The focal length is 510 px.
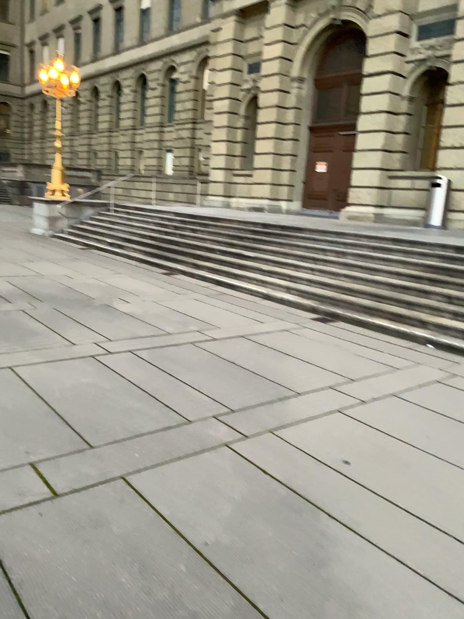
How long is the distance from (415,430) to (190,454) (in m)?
1.78

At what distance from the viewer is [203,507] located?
2.66 meters

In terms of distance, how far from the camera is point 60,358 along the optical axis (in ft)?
15.6

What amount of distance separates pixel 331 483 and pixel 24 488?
1711 mm

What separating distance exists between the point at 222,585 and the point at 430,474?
5.63 ft

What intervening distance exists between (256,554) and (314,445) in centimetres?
125

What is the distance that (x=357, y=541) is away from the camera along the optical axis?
250cm

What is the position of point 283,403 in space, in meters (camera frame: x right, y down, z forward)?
(0.42, 0.82, 4.18)

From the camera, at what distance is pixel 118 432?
3.42 m

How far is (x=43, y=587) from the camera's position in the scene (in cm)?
203

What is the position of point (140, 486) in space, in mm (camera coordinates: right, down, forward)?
(-498, 1004, 2811)

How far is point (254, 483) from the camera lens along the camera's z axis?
2.94 m

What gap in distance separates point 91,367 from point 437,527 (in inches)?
121

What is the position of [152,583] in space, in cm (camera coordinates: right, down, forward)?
(-32, 115, 211)

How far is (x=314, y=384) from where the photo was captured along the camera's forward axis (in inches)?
186

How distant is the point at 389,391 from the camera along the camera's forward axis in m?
4.69

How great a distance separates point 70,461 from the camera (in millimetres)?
3002
